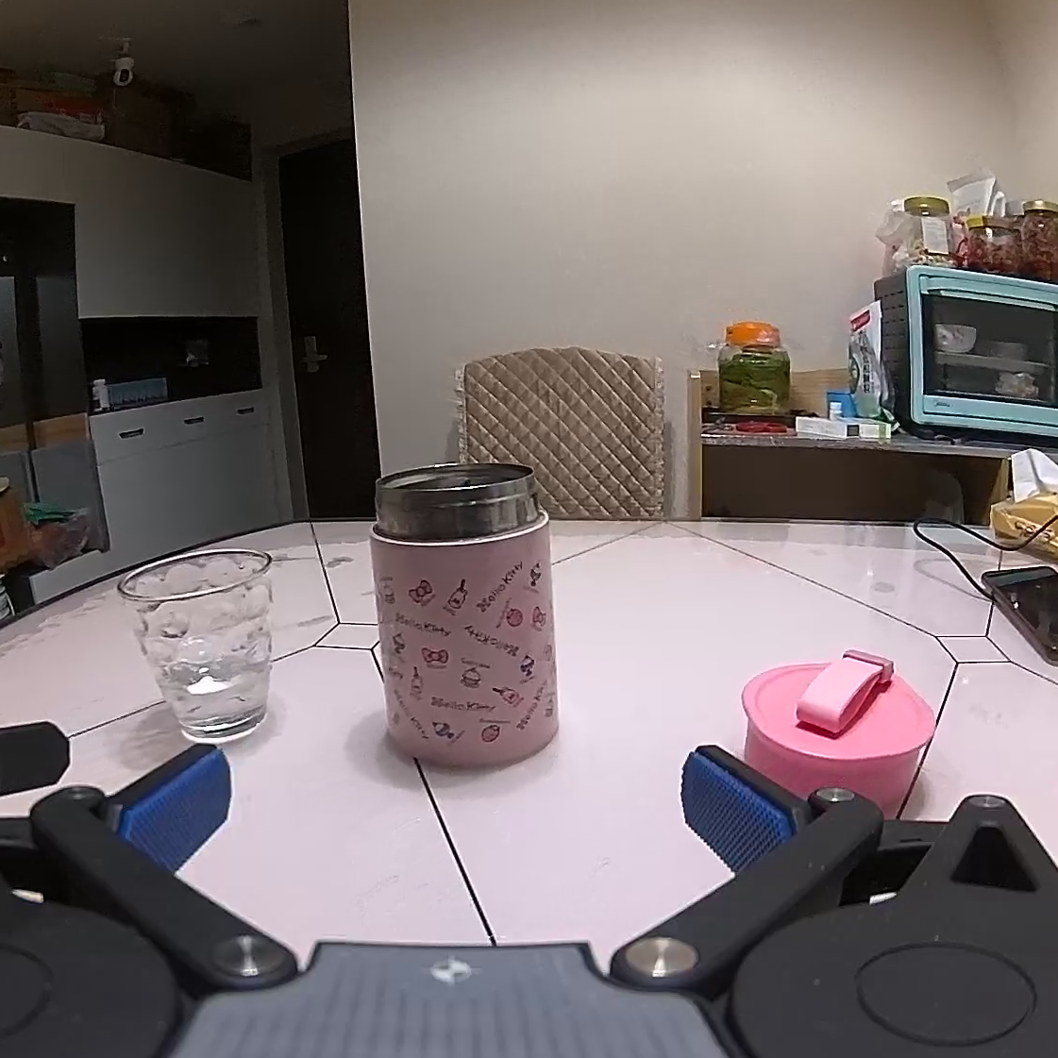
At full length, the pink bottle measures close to fifteen centimetres.
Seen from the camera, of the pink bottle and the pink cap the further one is the pink bottle.
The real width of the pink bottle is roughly eight centimetres.
